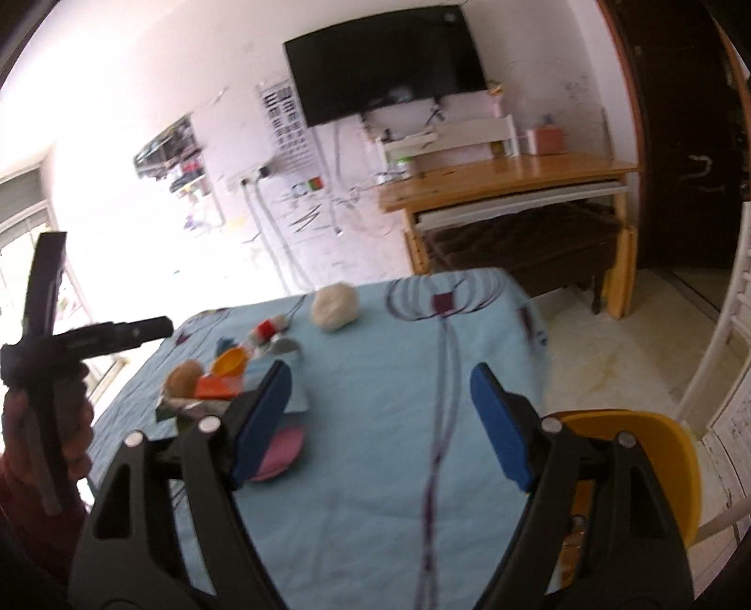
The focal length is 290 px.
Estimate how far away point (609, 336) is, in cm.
102.8
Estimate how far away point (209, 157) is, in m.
1.37
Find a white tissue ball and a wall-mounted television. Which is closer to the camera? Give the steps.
White tissue ball: pixel (334, 308), depth ~ 31.4 cm
Wall-mounted television: pixel (374, 62), depth ~ 110.1 cm
Compare the depths: 31.4 < 110.1
Closer to the camera: white tissue ball
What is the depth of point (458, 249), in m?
1.08
